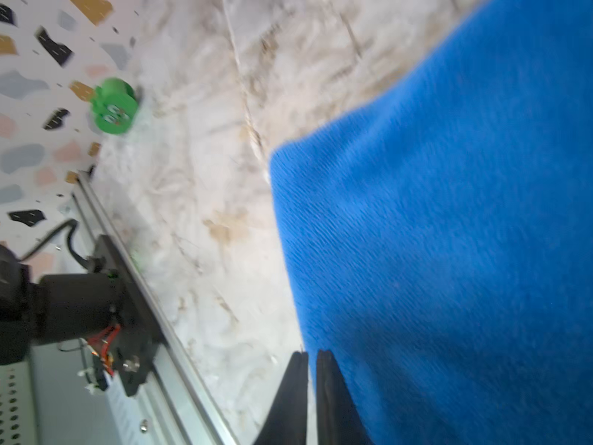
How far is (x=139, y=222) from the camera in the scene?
0.309m

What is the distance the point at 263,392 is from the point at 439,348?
11.7cm

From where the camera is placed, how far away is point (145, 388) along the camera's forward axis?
248 millimetres

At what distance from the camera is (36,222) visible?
1.592 feet

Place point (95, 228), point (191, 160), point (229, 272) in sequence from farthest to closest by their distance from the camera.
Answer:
1. point (95, 228)
2. point (191, 160)
3. point (229, 272)

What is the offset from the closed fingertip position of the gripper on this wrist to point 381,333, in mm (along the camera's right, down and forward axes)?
(31, -4, 14)

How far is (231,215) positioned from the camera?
8.17 inches

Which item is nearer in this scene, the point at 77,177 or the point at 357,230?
the point at 357,230

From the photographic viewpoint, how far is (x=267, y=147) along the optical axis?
0.192 m

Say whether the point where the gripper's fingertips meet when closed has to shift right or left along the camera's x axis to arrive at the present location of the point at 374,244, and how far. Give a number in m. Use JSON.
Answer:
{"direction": "right", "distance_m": 0.029}

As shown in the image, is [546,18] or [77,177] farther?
[77,177]

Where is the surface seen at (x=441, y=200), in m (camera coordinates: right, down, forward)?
(0.060, -0.008, 0.098)

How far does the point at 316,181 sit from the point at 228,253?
0.108 m

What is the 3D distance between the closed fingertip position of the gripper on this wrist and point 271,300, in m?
0.079

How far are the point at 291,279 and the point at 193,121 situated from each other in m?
0.210

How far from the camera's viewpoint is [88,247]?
39.6 centimetres

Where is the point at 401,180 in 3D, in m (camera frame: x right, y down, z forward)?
(0.047, -0.017, 0.108)

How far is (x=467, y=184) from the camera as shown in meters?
0.093

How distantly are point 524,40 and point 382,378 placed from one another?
0.446ft

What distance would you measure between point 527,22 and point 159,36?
413 mm

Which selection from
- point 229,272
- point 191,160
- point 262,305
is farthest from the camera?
point 191,160

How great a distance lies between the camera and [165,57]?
0.327 m

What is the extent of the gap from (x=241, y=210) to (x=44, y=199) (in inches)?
19.51

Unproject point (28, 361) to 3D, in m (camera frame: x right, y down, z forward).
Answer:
(-0.490, 0.238, 0.494)

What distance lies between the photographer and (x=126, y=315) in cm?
26.9

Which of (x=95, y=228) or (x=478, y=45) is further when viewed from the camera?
(x=95, y=228)

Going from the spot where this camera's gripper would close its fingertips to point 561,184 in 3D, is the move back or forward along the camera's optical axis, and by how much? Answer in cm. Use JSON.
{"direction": "back", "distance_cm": 1.8}
